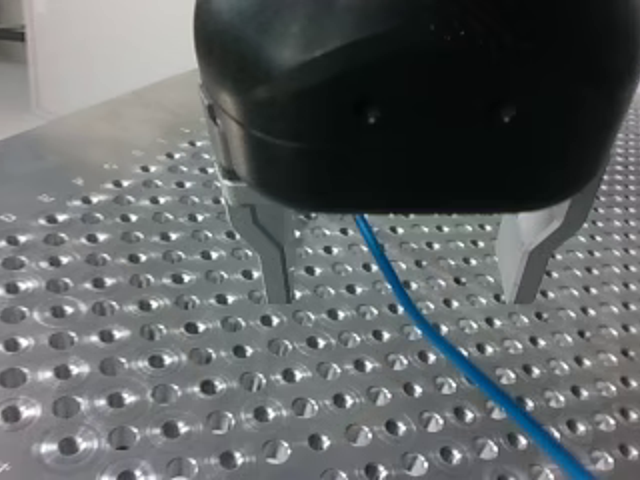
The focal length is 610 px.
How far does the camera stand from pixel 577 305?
0.288 metres

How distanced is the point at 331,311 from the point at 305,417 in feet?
0.186

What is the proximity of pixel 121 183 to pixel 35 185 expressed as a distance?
3.6 centimetres

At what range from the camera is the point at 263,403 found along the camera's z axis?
202 mm

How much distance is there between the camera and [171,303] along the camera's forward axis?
23.2 centimetres

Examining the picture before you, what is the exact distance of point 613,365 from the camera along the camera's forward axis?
0.841 ft

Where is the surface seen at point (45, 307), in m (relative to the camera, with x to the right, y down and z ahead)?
(-0.095, 0.023, 0.217)

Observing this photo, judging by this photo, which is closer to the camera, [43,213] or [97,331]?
[97,331]

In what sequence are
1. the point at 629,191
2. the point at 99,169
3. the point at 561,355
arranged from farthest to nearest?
the point at 629,191
the point at 99,169
the point at 561,355

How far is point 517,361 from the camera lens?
0.245m

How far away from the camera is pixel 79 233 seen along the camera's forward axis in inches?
10.00

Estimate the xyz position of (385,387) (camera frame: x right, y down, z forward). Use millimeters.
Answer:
(24, 53, 218)

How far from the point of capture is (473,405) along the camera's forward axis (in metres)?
0.219

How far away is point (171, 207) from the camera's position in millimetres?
283

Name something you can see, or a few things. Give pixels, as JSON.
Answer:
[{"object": "blue cable", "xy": [445, 351]}]

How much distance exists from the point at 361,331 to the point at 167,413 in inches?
3.24

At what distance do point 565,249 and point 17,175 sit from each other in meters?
0.276

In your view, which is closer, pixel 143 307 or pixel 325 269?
pixel 143 307
